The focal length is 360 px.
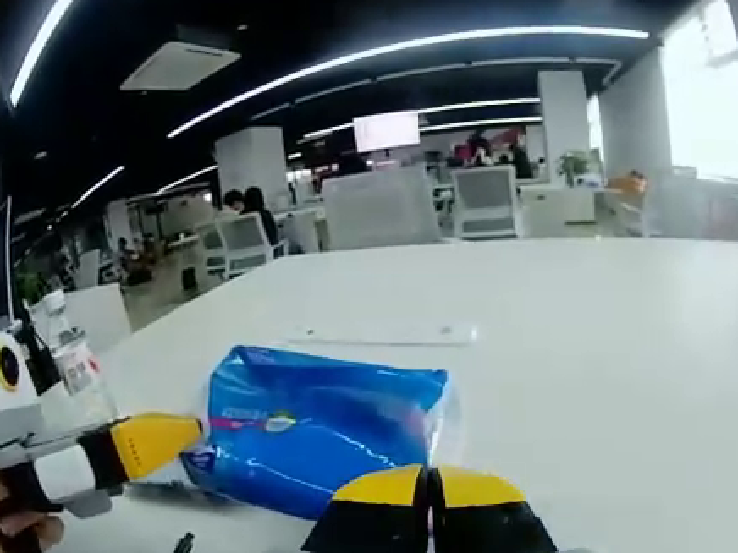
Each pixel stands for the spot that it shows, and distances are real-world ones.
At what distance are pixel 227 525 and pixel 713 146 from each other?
385.0 cm

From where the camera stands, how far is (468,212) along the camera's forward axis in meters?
2.46

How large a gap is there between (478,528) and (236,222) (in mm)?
3301

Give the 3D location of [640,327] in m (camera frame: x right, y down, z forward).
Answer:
(0.336, 0.058, 0.353)

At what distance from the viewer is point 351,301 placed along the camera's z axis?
2.072 feet

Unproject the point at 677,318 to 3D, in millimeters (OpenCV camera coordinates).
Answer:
(407, 48, 347)

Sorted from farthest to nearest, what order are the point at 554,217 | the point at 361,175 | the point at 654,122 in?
the point at 654,122
the point at 554,217
the point at 361,175

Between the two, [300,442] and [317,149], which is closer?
[300,442]

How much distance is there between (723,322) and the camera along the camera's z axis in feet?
0.99

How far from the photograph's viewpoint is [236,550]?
17.9 cm

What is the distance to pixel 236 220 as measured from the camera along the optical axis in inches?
121.04

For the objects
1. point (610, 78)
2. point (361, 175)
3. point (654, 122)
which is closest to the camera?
point (361, 175)

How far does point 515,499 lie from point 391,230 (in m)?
1.44

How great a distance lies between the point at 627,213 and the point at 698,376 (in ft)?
8.14

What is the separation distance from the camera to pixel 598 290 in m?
0.49

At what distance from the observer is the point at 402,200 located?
1488 millimetres

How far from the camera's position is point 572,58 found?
154.67 inches

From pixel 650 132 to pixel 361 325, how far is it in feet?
15.57

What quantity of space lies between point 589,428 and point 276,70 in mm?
4916

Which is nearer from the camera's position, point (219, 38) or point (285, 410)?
point (285, 410)

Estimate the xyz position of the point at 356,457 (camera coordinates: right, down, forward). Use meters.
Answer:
(-0.007, 0.072, 0.131)

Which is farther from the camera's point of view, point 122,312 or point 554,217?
point 554,217

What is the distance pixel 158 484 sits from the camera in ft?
0.74
